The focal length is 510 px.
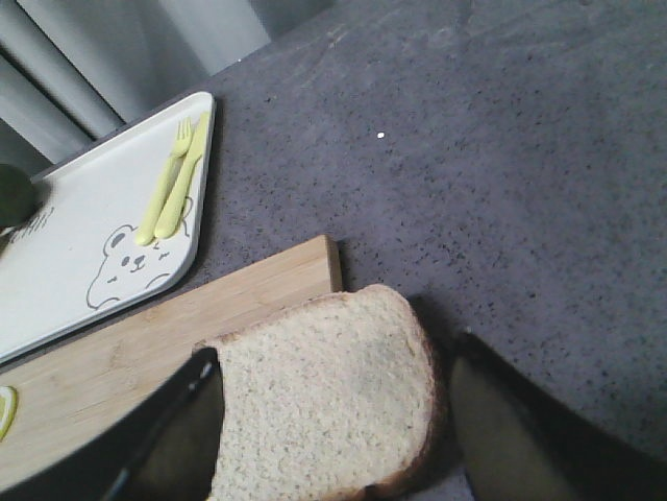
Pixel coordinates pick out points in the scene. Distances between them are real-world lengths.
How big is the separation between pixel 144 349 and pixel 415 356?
204mm

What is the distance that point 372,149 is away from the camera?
15.12 inches

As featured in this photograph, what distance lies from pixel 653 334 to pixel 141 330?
308mm

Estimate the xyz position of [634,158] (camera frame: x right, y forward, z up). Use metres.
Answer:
(0.161, 0.274, 0.042)

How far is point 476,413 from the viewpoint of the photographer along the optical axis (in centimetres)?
9.6

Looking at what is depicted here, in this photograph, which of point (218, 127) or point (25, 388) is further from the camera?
point (218, 127)

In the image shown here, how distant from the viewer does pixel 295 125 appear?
0.456m

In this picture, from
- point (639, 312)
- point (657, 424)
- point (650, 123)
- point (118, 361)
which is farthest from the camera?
point (118, 361)

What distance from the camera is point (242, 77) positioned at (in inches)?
22.26

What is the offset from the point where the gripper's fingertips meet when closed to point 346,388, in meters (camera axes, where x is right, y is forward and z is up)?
(0.005, 0.124, -0.038)

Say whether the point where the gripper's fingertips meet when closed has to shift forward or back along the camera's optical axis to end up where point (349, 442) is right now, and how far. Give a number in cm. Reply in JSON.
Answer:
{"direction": "forward", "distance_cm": 10.9}

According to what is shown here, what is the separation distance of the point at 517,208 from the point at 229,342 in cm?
18.0

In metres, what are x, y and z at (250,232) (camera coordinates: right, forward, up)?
(-0.062, 0.398, 0.005)

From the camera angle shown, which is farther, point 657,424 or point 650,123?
point 650,123

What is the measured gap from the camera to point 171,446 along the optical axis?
80mm

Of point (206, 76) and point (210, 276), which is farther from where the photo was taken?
point (206, 76)

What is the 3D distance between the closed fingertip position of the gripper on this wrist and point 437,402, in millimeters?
117

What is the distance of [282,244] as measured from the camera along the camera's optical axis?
0.370 metres

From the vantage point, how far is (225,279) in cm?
35.1

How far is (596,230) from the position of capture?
261mm

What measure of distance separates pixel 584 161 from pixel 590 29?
118 millimetres

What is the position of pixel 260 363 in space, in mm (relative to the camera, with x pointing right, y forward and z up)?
(-37, 274, -67)

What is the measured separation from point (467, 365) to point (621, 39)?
31.6cm

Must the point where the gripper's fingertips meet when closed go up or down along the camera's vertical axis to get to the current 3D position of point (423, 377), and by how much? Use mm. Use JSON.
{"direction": "down", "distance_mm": 29}

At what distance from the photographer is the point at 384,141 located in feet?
1.257

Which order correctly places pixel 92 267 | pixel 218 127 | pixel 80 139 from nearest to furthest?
pixel 92 267
pixel 218 127
pixel 80 139

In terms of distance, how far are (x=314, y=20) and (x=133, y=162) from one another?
25.0 cm
